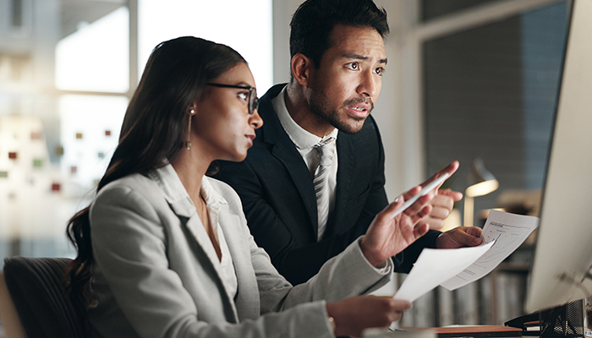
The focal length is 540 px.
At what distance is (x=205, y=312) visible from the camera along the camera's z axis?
1046 millimetres

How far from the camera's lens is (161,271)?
94 cm

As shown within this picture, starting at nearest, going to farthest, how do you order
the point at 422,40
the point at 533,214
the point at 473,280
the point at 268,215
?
the point at 473,280
the point at 268,215
the point at 533,214
the point at 422,40

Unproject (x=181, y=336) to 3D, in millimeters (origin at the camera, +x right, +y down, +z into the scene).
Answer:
(-186, 272, 877)

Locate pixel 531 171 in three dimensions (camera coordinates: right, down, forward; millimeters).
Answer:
(2069, 26, 4746)

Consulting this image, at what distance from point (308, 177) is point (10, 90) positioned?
11.6ft

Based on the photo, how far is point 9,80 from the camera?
4348 mm

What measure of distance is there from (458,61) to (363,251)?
442 cm

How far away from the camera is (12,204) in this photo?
14.1 ft

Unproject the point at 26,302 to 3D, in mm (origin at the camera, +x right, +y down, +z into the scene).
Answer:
(-511, 254, 1025)

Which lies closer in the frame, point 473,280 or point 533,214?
point 473,280

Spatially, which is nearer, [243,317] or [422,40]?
[243,317]

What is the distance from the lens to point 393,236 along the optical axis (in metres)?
1.12

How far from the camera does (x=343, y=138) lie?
6.42 feet

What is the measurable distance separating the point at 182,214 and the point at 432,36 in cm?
473

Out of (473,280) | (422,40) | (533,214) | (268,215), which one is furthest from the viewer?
(422,40)

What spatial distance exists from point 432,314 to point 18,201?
3661 millimetres

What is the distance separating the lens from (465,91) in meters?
5.11

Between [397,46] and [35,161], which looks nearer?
[35,161]

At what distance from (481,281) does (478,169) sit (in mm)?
1002

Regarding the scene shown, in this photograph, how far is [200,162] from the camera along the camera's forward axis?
121 cm

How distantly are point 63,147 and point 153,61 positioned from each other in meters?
3.67

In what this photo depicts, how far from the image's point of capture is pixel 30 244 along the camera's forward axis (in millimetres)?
4332
